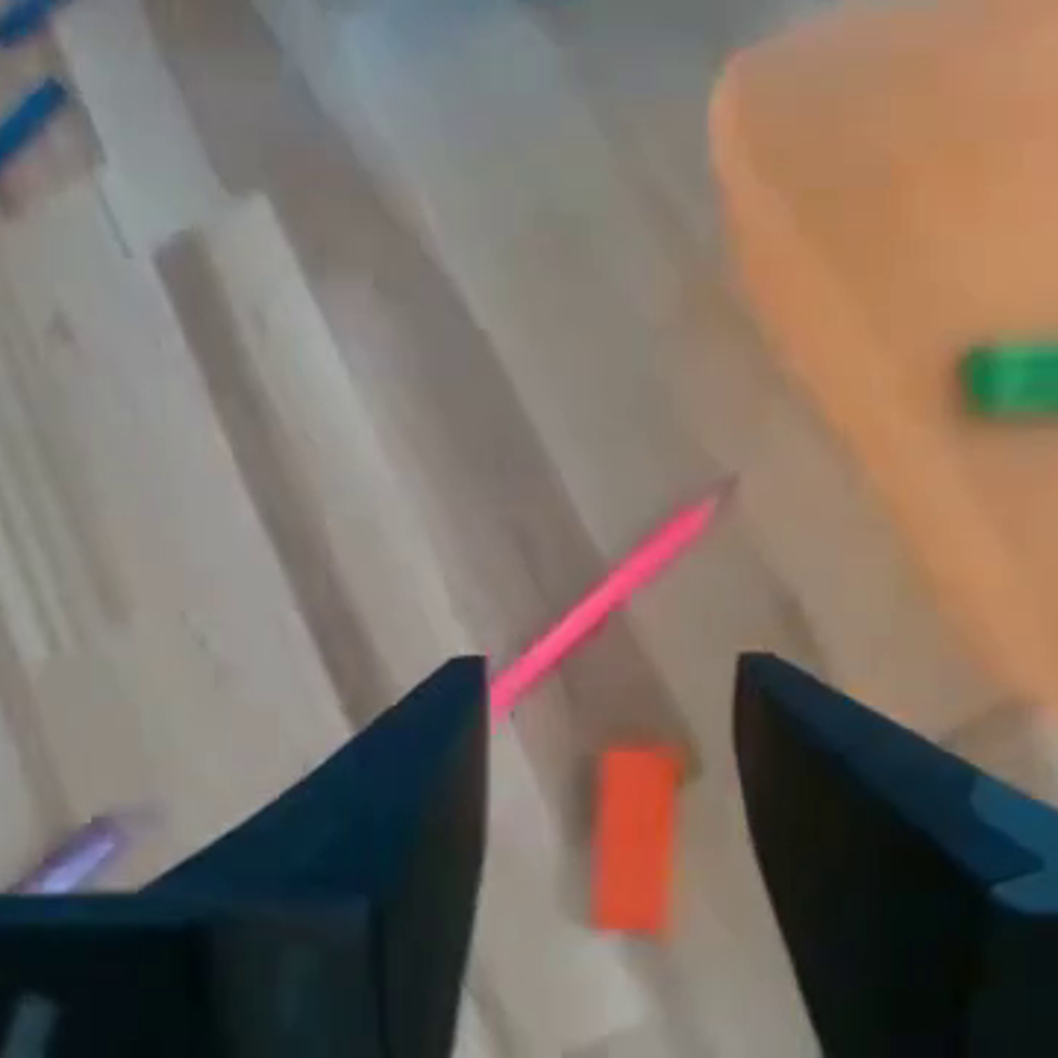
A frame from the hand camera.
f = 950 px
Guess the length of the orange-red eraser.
4.8 centimetres
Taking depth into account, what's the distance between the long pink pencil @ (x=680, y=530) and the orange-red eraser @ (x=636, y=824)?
8.3 centimetres
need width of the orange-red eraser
2.1 centimetres
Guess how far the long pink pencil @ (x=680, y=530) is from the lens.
27.4 centimetres
